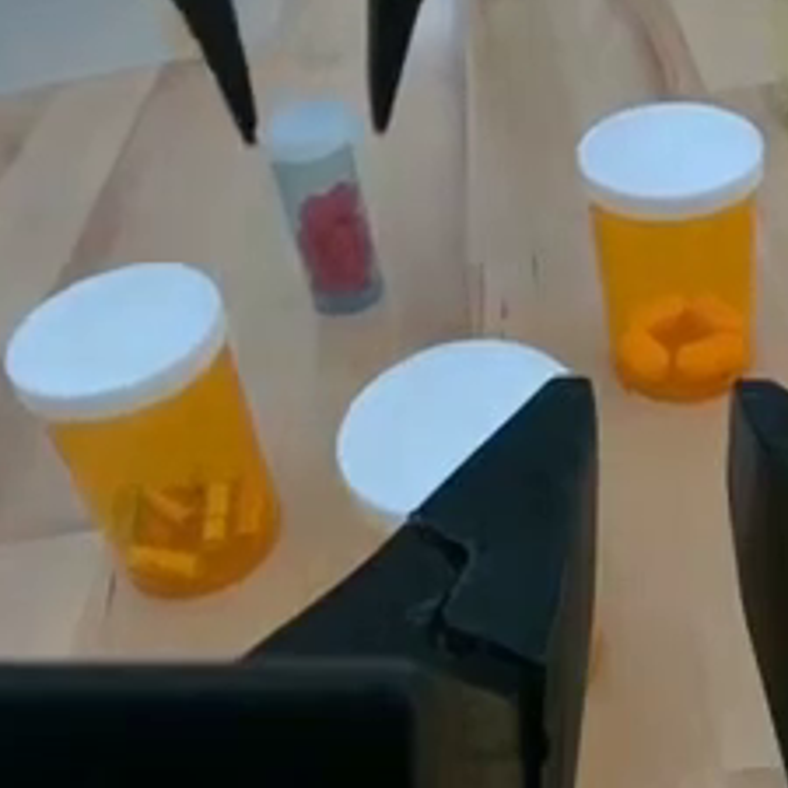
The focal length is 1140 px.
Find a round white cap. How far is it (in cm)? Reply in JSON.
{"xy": [439, 401], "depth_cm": 20.6}
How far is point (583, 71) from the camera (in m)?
0.470
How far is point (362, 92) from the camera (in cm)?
47.8
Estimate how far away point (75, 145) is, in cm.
46.4
